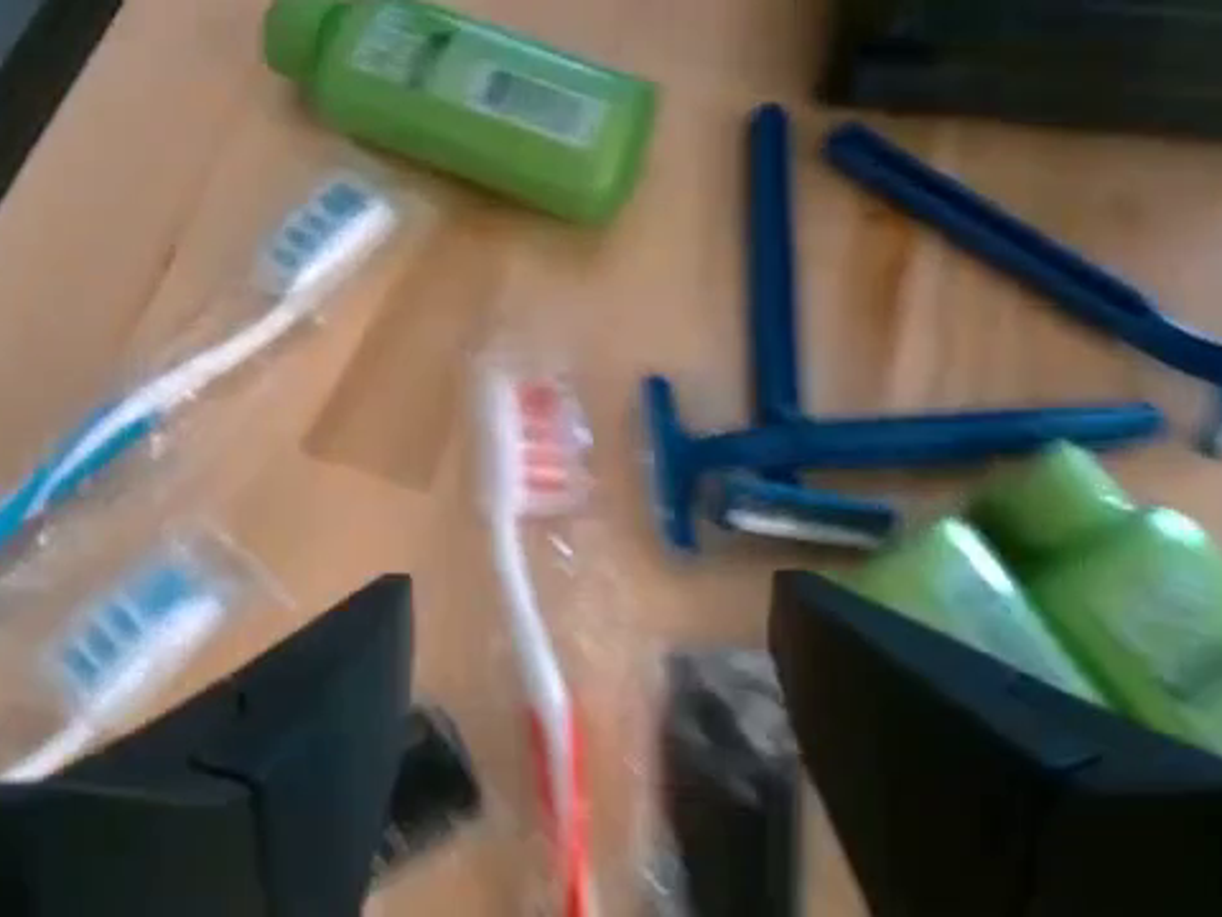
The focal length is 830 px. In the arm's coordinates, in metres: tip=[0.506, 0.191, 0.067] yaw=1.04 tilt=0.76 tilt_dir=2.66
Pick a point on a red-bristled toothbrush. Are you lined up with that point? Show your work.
Red-bristled toothbrush: at (525, 594)
Spot straight below the gripper: (593, 670)
Gap right in the image: about -0.013 m
Gap up in the image: about 0.014 m
Image right, in the arm's axes = (cos(yaw), sin(yaw)) = (cos(1.04), sin(1.04)) = (0.506, 0.862)
Image up, in the arm's axes = (-sin(yaw), cos(yaw)) = (-0.862, 0.506)
Move = gap right * image right + gap up * image up = -0.013 * (0.506, 0.862) + 0.014 * (-0.862, 0.506) = (-0.019, -0.004) m
Goal = tip + move = (0.506, 0.191) + (-0.019, -0.004) = (0.487, 0.187) m
Length of the move = sqrt((-0.019)^2 + (-0.004)^2) = 0.019 m
Lined up (within 0.02 m)? 0.019 < 0.02, so yes
